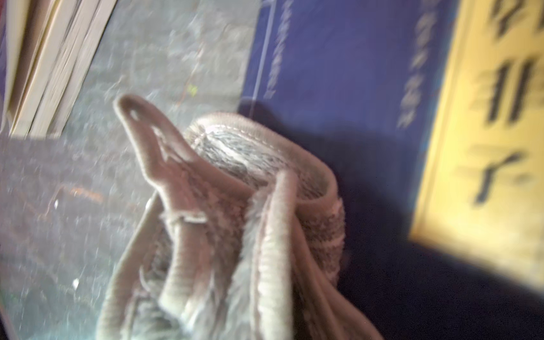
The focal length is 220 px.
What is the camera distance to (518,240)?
61 millimetres

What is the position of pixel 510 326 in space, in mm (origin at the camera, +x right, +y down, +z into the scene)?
(69, 42, 63)

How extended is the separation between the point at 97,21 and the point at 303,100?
21.6 cm

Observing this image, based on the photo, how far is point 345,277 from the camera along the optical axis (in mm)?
87

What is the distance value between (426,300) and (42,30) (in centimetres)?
29.3

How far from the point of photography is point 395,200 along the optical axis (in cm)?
7.9

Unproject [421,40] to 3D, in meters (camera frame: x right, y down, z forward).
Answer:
(0.054, -0.043, 0.077)

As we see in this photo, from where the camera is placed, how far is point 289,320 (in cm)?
5.0

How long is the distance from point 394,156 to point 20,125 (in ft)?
0.959

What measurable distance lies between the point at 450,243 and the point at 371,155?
0.036m

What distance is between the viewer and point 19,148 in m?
0.266

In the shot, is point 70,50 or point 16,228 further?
point 16,228

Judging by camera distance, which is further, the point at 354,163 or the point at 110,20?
the point at 110,20

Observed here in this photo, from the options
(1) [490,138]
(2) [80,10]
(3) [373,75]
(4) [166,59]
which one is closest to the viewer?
(1) [490,138]

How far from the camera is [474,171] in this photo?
0.067 m

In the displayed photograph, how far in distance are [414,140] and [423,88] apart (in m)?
0.017

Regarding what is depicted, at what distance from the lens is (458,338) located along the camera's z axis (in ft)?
0.228

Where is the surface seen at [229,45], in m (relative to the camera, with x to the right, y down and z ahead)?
(-0.027, -0.073, 0.134)

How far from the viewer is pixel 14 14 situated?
157 mm

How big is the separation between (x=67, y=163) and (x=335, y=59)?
26.3 cm

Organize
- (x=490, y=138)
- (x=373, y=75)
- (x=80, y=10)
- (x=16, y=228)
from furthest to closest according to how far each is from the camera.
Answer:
(x=16, y=228)
(x=80, y=10)
(x=373, y=75)
(x=490, y=138)

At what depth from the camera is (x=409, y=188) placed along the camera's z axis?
0.252ft

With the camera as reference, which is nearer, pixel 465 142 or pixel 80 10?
pixel 465 142
